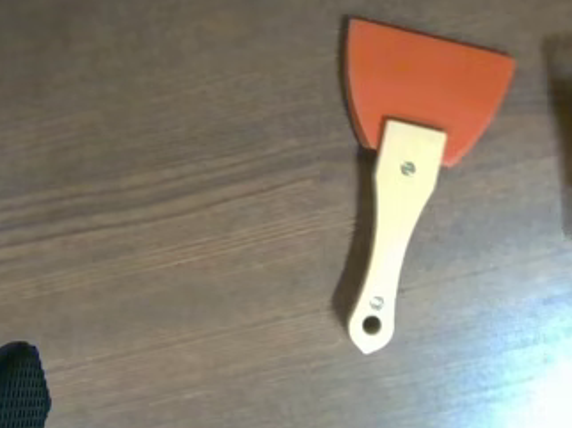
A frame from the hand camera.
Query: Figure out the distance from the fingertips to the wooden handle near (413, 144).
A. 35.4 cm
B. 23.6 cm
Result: B
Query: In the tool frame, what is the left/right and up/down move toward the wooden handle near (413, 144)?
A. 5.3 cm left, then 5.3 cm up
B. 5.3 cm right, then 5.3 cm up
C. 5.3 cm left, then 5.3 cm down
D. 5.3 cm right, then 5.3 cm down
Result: D
